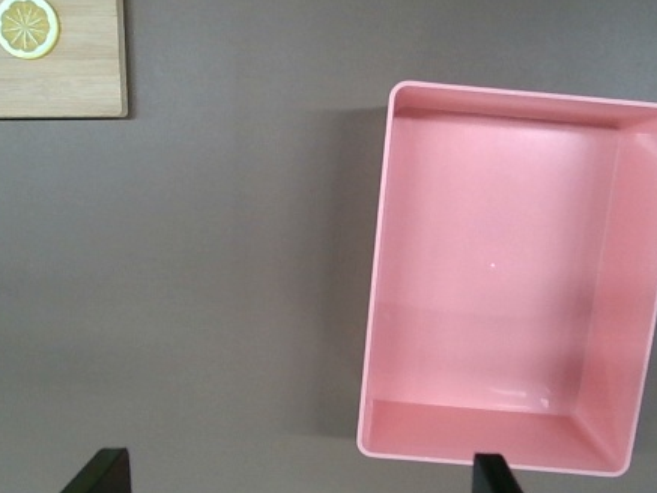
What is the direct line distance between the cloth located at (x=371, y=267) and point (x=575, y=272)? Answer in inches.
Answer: I can't see the cloth here.
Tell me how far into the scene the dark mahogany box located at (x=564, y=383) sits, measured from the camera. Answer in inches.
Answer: I'd need a view that shows the dark mahogany box, and this one doesn't.
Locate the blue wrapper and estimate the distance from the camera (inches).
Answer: This image doesn't seem to have a blue wrapper in it.
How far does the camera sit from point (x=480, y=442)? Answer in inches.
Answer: 21.2 inches
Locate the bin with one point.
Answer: (x=537, y=98)
